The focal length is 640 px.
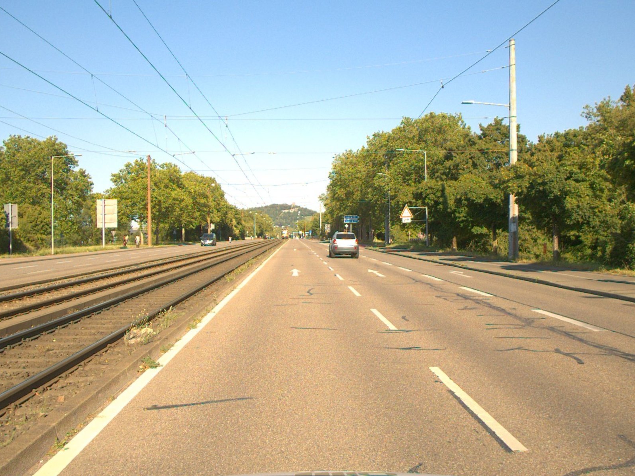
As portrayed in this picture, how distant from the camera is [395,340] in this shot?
9484mm

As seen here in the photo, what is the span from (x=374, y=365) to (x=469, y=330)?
342 cm

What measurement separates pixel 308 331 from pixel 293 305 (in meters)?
3.65

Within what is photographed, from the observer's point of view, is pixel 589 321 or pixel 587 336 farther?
pixel 589 321

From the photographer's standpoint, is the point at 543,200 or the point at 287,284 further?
the point at 543,200

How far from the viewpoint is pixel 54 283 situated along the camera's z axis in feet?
70.3

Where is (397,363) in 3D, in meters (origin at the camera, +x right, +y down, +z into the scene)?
(0.96, 1.44, 7.70)

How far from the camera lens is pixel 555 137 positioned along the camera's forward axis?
231 feet

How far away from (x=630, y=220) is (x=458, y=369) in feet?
83.2

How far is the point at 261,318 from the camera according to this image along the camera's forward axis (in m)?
11.8

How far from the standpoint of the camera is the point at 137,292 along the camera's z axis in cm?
1956

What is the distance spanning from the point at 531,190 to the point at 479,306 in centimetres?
1646

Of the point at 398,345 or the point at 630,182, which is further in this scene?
the point at 630,182

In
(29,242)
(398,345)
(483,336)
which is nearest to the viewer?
(398,345)

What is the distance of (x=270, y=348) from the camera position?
28.4 feet

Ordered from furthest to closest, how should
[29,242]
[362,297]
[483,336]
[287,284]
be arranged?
[29,242] > [287,284] > [362,297] > [483,336]

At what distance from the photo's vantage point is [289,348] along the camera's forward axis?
8737 millimetres

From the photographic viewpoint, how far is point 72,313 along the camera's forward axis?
537 inches

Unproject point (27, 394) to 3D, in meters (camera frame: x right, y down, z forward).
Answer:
(-2.93, 1.50, 6.45)

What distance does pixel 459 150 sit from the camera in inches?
2825

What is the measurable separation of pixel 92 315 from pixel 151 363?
6430 mm

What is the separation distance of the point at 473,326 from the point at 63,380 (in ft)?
21.7

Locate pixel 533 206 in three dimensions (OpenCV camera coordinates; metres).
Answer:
(10.15, -1.39, 30.09)
